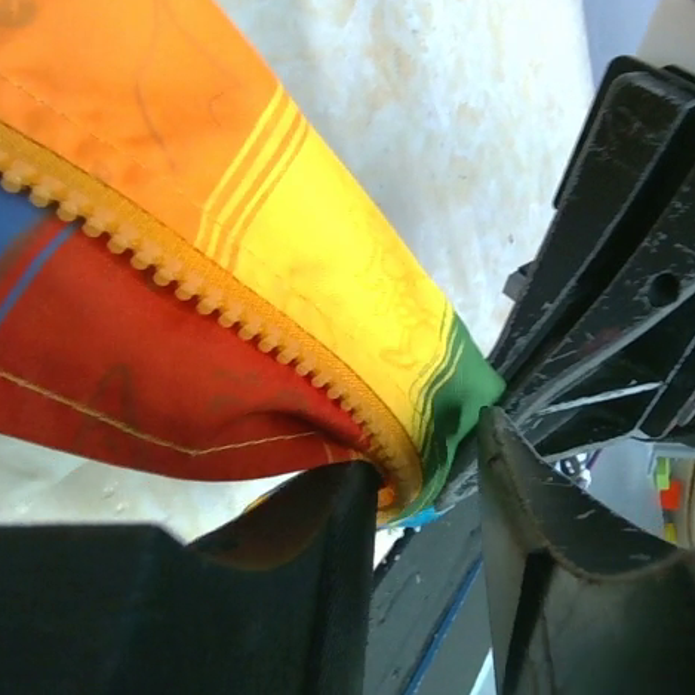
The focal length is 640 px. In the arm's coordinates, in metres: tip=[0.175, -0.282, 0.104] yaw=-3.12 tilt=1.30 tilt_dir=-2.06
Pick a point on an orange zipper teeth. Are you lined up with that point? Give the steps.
Orange zipper teeth: pixel (240, 317)
Where the gripper would land if it went straight down: (432, 422)
Offset right in the picture ~ -0.057 m
Offset up in the picture ~ 0.016 m
Picture right, in the arm's axes = (cos(yaw), sin(yaw)) = (cos(-3.12), sin(-3.12)) = (-1.000, -0.022)
Picture up, in the arm's axes = (-sin(yaw), cos(yaw)) = (0.022, -1.000)
Move = offset right * picture right + offset up * picture up = -0.057 * (-1.000, -0.022) + 0.016 * (0.022, -1.000) = (0.057, -0.015) m
Target = tip + move = (0.175, -0.282) + (0.057, -0.015) = (0.232, -0.297) m
Length of the move = sqrt(0.057**2 + (-0.015)**2) = 0.059 m
Lined up (within 0.02 m)? 0.059 >= 0.02, so no
